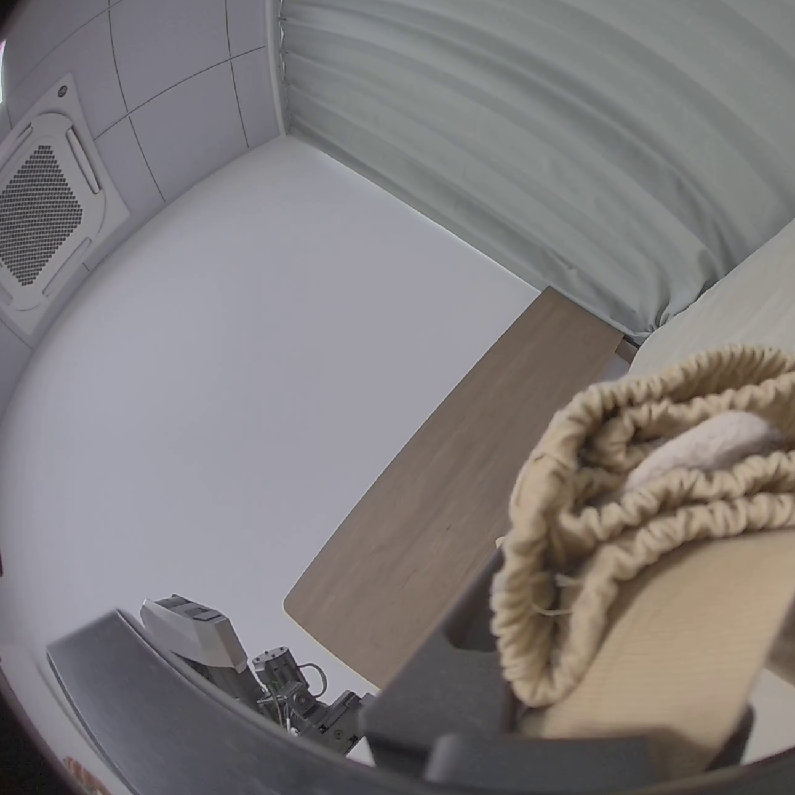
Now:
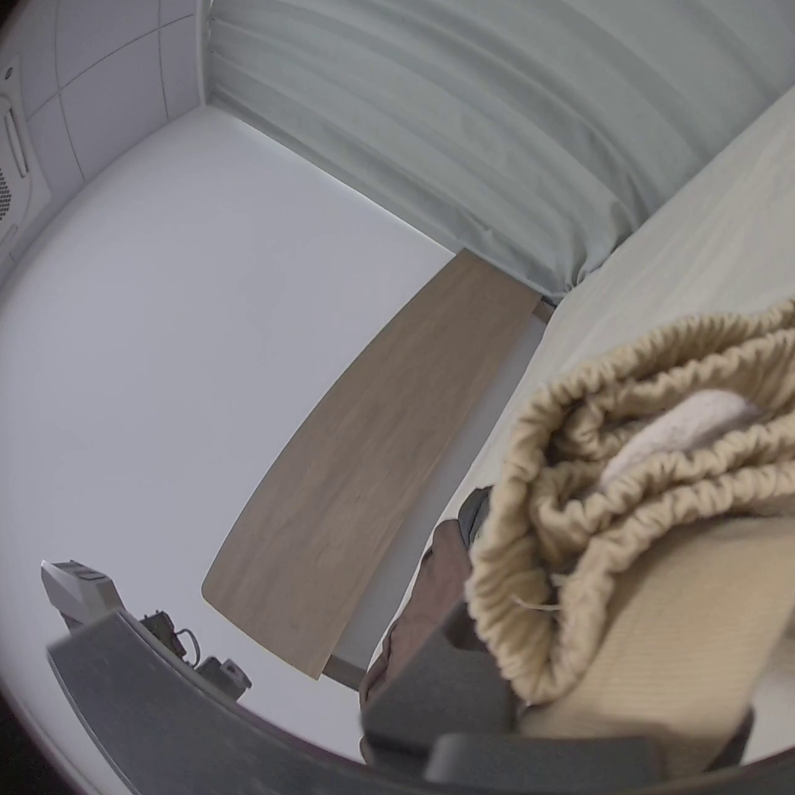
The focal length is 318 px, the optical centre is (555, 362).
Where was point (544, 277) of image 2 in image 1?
[627, 317]
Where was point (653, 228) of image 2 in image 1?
[738, 277]
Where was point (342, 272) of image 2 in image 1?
[432, 308]
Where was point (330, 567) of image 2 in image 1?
[416, 591]
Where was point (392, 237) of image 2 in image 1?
[478, 274]
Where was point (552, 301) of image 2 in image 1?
[634, 341]
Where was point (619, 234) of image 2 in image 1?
[705, 281]
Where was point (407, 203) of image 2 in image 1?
[493, 241]
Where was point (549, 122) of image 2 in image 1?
[638, 170]
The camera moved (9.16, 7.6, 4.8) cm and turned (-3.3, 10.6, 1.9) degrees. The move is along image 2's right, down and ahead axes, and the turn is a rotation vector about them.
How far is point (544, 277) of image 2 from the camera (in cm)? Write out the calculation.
In image 1: (627, 317)
Lens distortion: small
Corrected for the turn = (627, 317) rotated by (3.3, -10.6, -1.9) degrees = (566, 298)
Shift in x = 566 - 544 = 22 px
Pixels from centre = 566 - 555 = 11 px
Depth = (focal length × move right - pixels from centre × move ahead) / shift = (318 × 9.16 - 11 × 4.8) / 22 = (2912.88 - 52.8) / 22 = 2860.08 / 22 = 130.0 cm
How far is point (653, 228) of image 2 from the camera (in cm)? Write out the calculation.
In image 1: (738, 277)
Lens distortion: too large to triangulate
Estimated depth ≈ 80.9 cm
